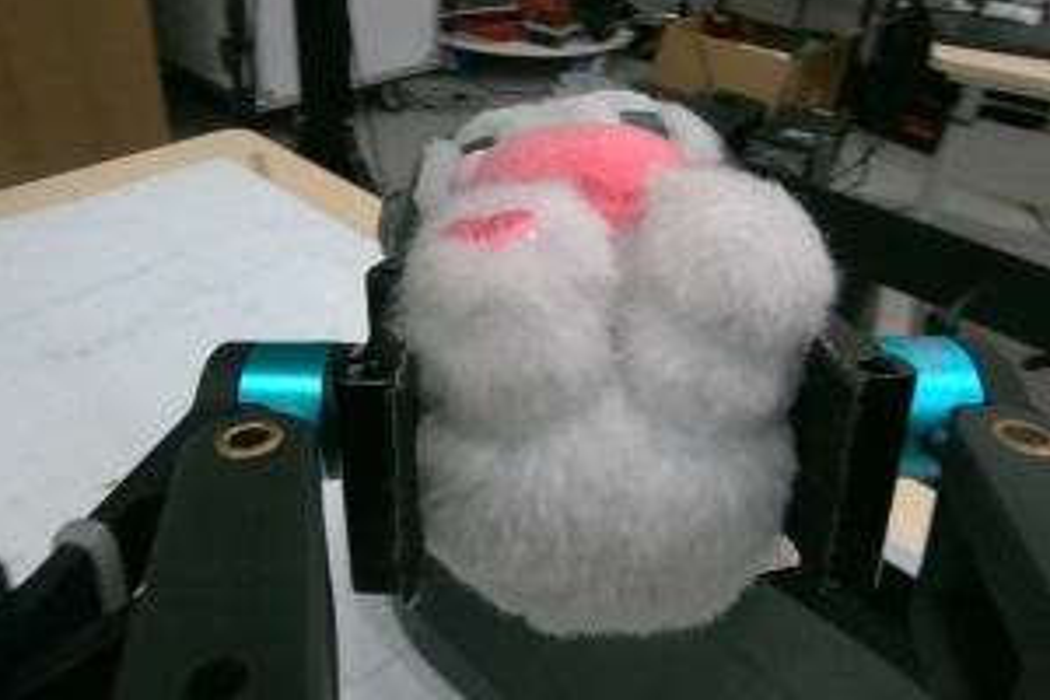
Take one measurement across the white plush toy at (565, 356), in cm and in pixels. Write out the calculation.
True size ≈ 4.5 cm
Opposite edges: (392, 319), (789, 406)
Apparent size = √((789 - 392)² + (406 - 319)²) = 406 px
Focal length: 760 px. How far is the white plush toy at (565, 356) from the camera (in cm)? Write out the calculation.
Depth = focal length · true size / apparent size = 760 · 4.5 / 406 = 8.4 cm
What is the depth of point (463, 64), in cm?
300.8
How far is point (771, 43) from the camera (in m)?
2.586
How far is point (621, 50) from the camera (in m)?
3.187
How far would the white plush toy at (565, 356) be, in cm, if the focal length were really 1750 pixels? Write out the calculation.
Depth = focal length · true size / apparent size = 1750 · 4.5 / 406 = 19.4 cm
